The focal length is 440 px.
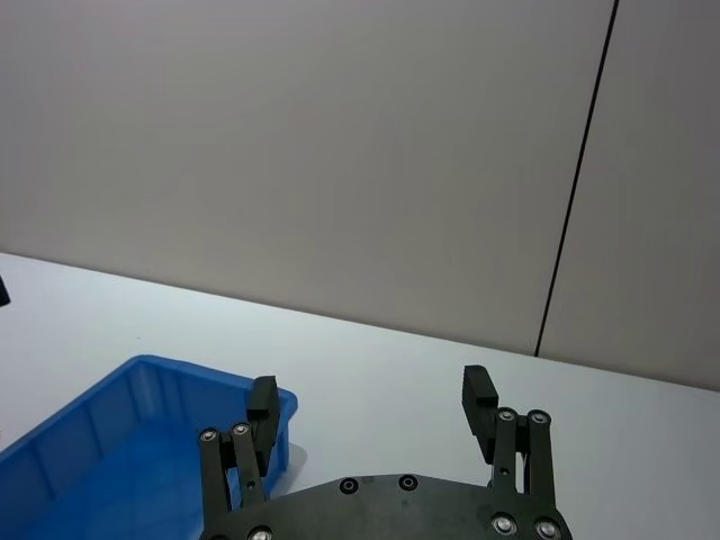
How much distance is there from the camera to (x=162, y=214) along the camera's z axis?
67.1 centimetres

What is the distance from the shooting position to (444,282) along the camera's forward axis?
0.580 metres

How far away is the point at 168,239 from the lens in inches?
27.04

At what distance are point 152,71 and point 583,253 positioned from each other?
590mm

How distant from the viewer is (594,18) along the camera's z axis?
0.421 meters

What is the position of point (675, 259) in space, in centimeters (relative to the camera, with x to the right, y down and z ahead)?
(34.8, -1.2, 48.0)

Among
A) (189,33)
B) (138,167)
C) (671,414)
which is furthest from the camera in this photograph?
(138,167)

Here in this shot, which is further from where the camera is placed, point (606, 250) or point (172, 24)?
point (172, 24)

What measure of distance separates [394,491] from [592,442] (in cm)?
43.0

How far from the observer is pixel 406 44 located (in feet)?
1.576

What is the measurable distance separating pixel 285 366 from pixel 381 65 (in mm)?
369

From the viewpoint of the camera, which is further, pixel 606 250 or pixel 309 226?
pixel 309 226

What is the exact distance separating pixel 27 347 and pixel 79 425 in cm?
27.2

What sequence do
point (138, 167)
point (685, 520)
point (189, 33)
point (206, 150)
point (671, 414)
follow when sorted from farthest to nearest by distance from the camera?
point (138, 167) → point (206, 150) → point (189, 33) → point (671, 414) → point (685, 520)

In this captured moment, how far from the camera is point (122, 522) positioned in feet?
1.144

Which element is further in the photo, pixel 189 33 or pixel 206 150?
pixel 206 150

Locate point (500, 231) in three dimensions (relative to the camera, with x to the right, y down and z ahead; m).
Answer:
(0.171, -0.047, 0.531)

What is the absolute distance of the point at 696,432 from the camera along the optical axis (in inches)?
18.13

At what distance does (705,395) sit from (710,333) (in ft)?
0.247

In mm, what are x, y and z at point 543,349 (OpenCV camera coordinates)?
(243, 103, 577)

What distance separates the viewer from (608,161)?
0.465 meters

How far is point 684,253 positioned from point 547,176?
0.550 feet

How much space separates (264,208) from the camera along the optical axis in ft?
2.015
